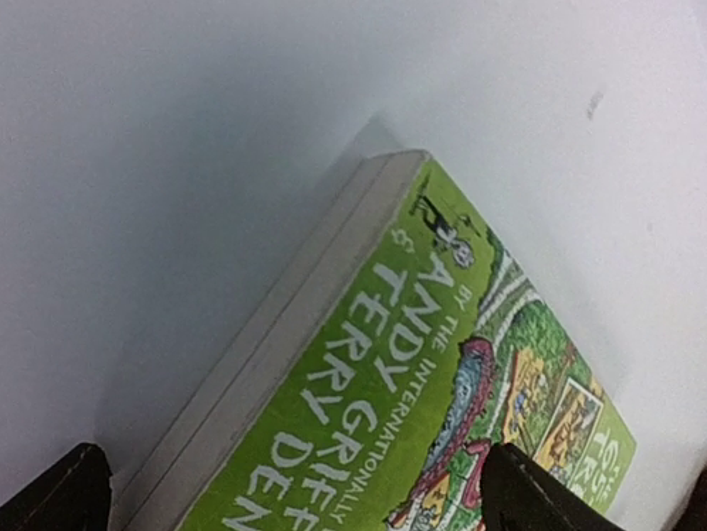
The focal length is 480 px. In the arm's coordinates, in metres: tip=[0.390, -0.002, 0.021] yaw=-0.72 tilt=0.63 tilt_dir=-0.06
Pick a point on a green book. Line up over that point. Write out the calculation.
Green book: pixel (428, 435)
Spot straight below the gripper: (303, 471)
Error right in the picture ≈ 0.029 m
Error up in the picture ≈ 0.003 m
Picture right, in the arm's axes = (cos(yaw), sin(yaw)) = (cos(-0.72), sin(-0.72)) = (0.752, -0.659)
Picture up, in the arm's axes = (-sin(yaw), cos(yaw)) = (0.659, 0.752)
Move = error right × picture right + error up × picture up = 0.029 × (0.752, -0.659) + 0.003 × (0.659, 0.752) = (0.024, -0.017) m
Goal = tip + move = (0.390, -0.002) + (0.024, -0.017) = (0.414, -0.019) m
Length of the move = √(0.024² + (-0.017)²) = 0.029 m
Lined up to begin with (within 0.02 m)? 0.029 ≥ 0.02, so no
